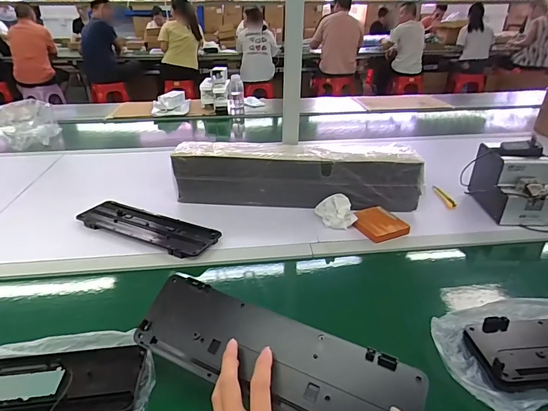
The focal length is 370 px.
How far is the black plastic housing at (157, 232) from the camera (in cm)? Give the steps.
Opposite edges: (82, 212), (209, 247)
Actual size ≈ 30.4 cm
Size in pixels = sqrt((209 - 82)^2 + (247 - 212)^2) = 132 px
Distance from the camera = focal length * actual size / size in pixels = 370 * 30.4 / 132 = 85.2 cm
